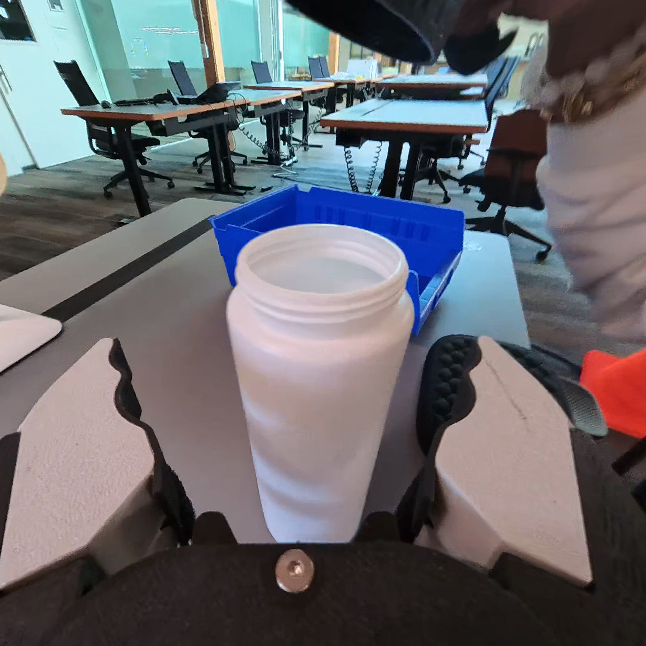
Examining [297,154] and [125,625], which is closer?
[125,625]

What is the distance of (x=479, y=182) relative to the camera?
2.06m

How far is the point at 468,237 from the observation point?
67.5cm

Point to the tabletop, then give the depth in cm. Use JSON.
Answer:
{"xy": [170, 337], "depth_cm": 38.9}

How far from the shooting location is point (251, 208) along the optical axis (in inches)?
19.64

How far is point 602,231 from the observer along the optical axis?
0.789 feet

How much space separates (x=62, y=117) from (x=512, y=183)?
5232 mm

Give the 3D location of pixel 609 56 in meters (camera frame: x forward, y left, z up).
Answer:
(0.193, -0.146, 0.136)

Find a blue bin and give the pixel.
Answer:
(392, 228)

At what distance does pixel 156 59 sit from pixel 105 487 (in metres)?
6.38

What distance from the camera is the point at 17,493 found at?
0.06 m

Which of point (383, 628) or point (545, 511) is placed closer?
point (383, 628)

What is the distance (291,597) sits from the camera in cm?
4.3

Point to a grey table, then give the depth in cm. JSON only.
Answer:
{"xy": [170, 379], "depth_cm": 33.1}

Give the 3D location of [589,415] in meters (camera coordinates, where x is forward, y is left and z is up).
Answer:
(0.432, -0.334, -0.120)

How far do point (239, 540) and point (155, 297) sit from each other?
1.203 feet

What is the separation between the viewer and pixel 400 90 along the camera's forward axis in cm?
260.6

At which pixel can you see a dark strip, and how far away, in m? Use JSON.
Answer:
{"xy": [129, 272], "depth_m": 0.520}

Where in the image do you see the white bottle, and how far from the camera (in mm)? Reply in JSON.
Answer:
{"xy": [319, 379], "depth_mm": 111}

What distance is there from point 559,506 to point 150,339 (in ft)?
1.35

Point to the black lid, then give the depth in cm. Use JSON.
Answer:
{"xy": [355, 7], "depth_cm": 11.3}

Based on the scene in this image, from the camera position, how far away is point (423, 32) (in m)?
0.09
